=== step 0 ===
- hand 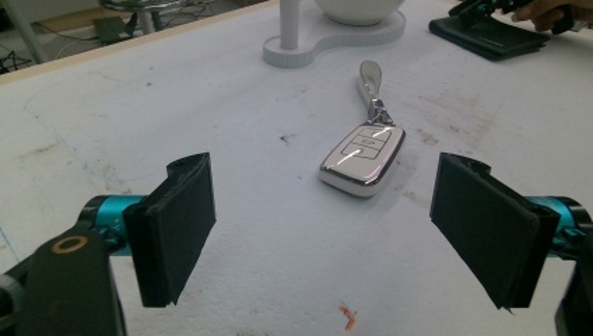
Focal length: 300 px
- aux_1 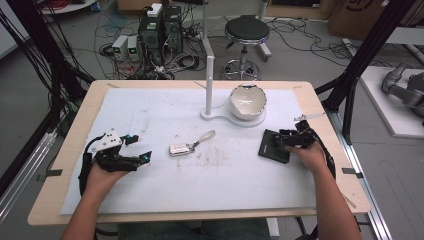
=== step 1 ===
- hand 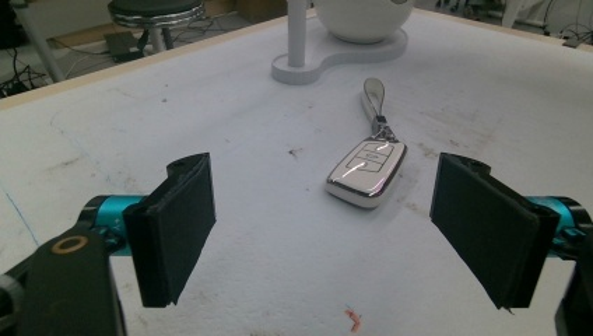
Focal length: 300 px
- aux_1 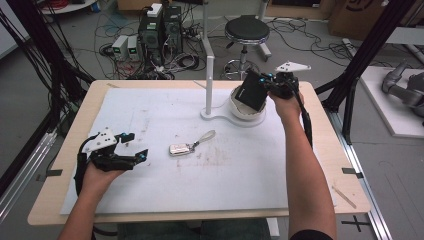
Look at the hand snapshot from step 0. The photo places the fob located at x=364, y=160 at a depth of 0.19 m.
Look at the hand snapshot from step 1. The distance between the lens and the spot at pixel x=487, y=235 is 0.08 m.
